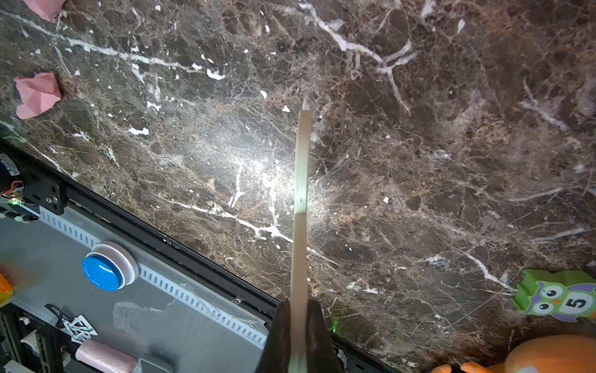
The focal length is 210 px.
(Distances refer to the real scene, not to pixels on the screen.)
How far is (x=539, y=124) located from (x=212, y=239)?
0.40 metres

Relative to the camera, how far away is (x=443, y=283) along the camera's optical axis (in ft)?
0.89

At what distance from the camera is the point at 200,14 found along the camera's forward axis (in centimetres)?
21.0

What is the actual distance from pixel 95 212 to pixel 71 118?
14.6 cm

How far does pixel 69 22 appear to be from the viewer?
9.45 inches

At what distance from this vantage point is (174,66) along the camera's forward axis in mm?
235

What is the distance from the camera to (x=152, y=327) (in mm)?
454

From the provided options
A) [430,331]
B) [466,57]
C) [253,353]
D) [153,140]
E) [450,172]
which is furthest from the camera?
[253,353]

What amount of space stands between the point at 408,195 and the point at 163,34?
31.5 centimetres

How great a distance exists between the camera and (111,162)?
0.31 m

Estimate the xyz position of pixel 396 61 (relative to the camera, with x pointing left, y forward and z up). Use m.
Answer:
(-0.093, 0.192, 0.114)

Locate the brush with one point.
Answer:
[301, 194]

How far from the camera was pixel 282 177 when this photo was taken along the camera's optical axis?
10.27 inches

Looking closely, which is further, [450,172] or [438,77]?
[450,172]

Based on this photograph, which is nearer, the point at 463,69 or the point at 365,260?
the point at 463,69

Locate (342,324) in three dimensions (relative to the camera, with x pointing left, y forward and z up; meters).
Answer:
(-0.076, 0.337, -0.195)

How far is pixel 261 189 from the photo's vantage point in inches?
10.75

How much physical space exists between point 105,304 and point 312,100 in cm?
58.5
